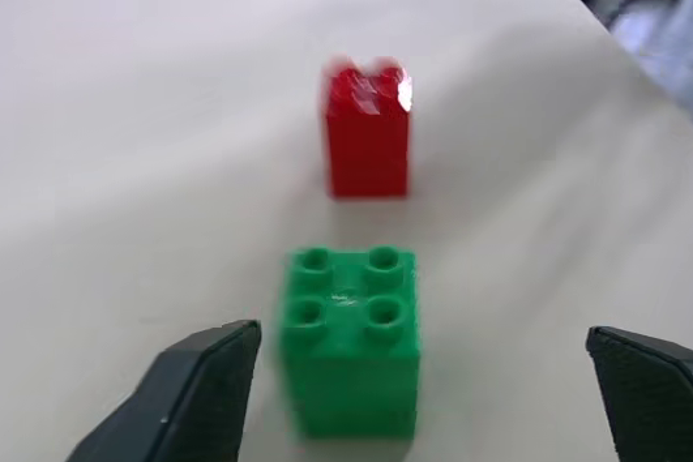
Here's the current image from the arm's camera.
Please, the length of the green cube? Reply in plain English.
4.8 centimetres or so.
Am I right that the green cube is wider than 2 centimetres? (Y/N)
Y
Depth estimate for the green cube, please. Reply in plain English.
Close to 11.4 centimetres.
